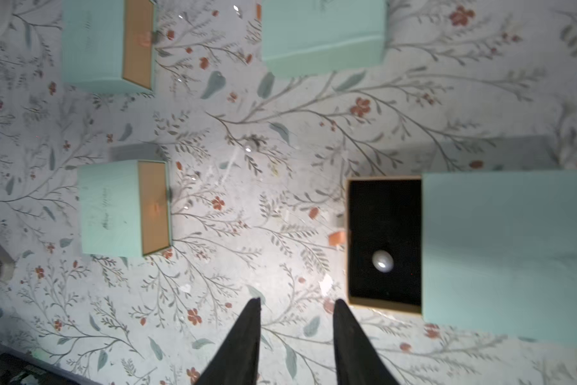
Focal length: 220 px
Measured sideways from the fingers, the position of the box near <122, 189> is 17.7 cm left.
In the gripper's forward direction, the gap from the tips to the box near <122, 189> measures 12.9 cm.
